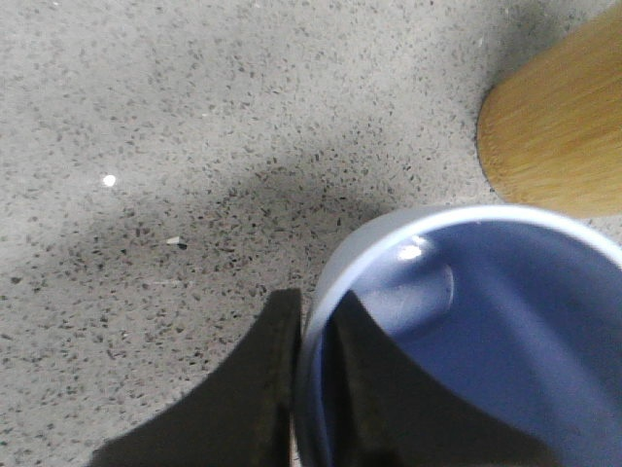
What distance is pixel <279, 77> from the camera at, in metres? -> 0.220
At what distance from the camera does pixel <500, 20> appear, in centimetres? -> 25.0
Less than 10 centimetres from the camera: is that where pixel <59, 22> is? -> No
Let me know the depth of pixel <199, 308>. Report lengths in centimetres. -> 20.0
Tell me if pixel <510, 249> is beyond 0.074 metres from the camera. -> Yes
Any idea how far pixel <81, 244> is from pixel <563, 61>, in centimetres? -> 20.2
